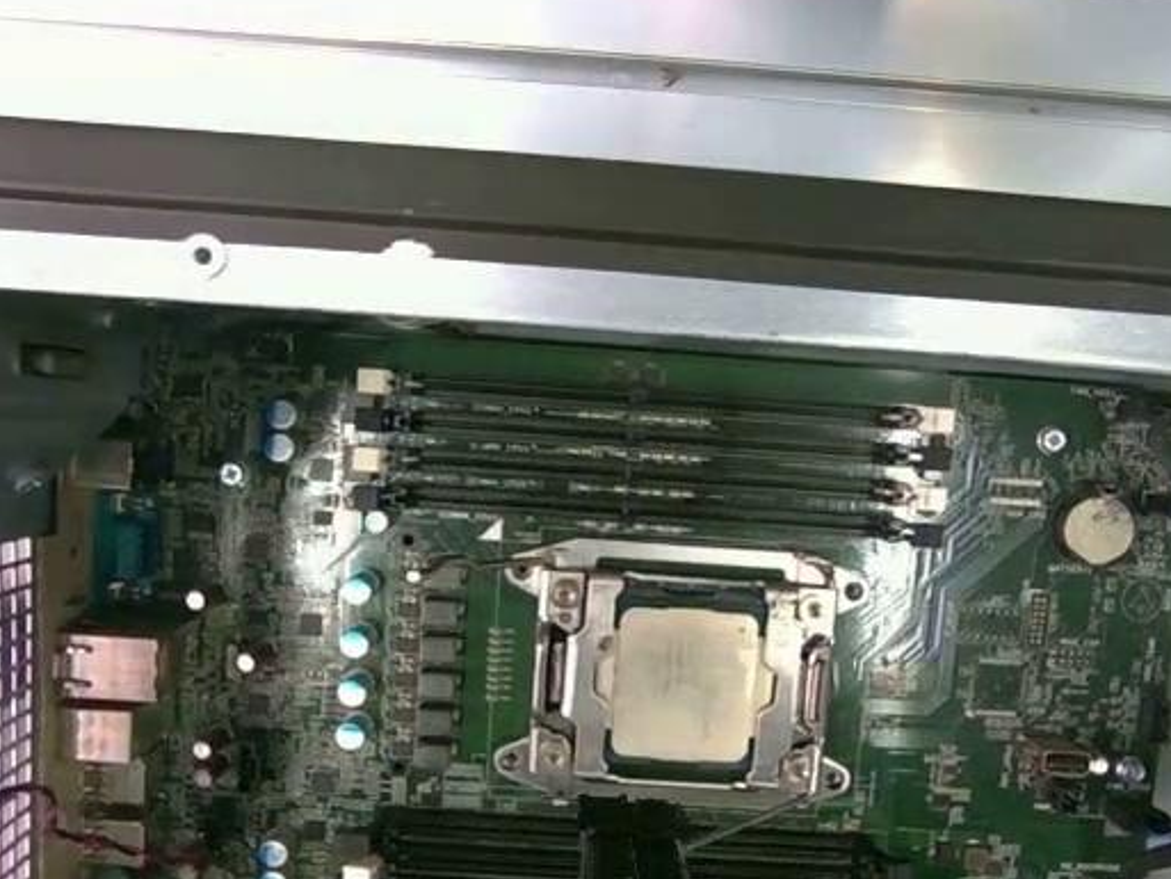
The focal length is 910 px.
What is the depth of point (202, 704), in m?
0.26
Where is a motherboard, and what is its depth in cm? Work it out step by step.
Pixel: (473, 583)
Opposite edges: (120, 646), (1166, 737)
Apparent size = √((1166 − 120)² + (737 − 646)²) = 1050 px
Real size ≈ 29.2 cm
Distance from the camera = focal length × real size / apparent size = 910 × 29.2 / 1050 = 25.3 cm
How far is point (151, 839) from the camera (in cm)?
25.3
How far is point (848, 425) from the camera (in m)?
0.25
